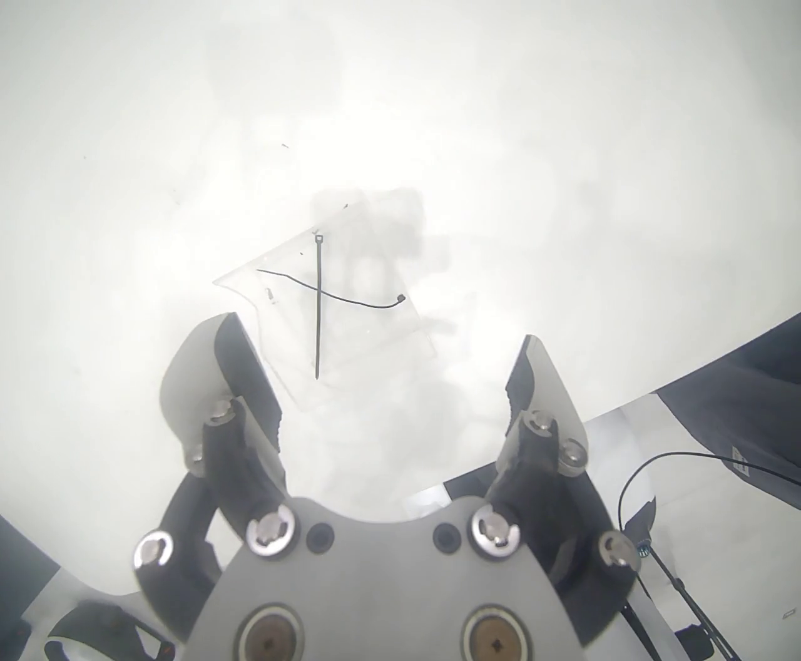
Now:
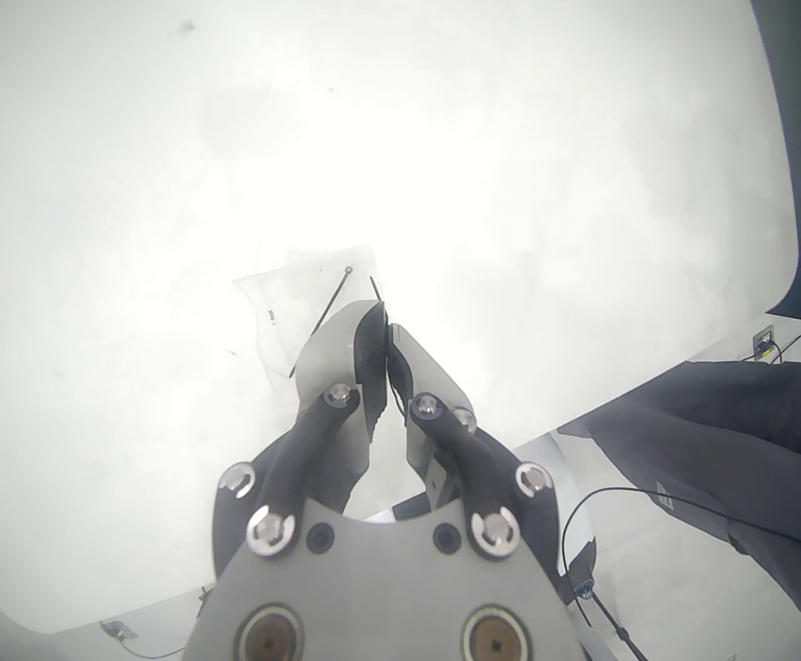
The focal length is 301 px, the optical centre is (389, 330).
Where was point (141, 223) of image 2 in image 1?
[113, 203]
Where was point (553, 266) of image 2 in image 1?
[629, 201]
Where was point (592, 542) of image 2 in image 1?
[651, 502]
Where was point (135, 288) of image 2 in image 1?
[124, 277]
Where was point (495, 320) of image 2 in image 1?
[547, 280]
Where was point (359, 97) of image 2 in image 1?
out of view
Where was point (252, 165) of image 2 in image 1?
[218, 110]
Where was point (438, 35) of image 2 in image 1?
out of view
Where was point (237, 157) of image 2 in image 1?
[199, 103]
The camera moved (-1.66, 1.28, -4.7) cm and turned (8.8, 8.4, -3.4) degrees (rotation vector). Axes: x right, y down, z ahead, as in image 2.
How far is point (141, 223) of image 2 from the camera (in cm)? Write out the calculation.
In image 1: (113, 203)
Lens distortion: too large to triangulate
Depth ≈ 21.7 cm
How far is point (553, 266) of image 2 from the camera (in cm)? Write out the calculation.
In image 1: (629, 201)
Lens distortion: too large to triangulate
Depth ≈ 25.5 cm
